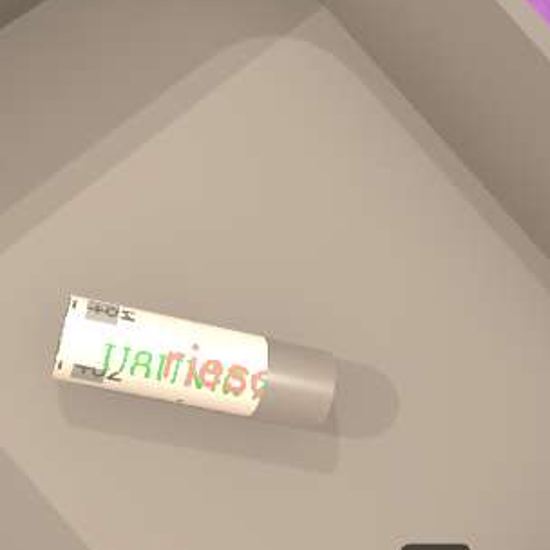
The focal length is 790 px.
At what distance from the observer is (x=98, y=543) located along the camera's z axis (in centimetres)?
19.9

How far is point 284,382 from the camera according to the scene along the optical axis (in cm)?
20.0

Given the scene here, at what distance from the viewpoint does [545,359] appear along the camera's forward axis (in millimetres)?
249

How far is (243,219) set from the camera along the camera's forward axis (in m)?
0.227

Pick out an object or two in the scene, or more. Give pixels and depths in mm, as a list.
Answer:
- bin (245, 167): 230 mm
- battery (194, 364): 194 mm

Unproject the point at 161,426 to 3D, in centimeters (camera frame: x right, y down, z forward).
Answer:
(-3.0, 4.0, 20.9)

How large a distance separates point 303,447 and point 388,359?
0.119ft

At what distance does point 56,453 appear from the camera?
0.656ft

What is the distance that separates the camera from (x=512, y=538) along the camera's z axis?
0.767 ft

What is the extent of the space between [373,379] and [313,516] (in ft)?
0.136

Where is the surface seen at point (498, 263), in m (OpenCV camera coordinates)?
(0.070, -0.004, 0.250)

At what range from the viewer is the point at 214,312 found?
0.219 metres

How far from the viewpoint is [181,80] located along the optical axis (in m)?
0.230
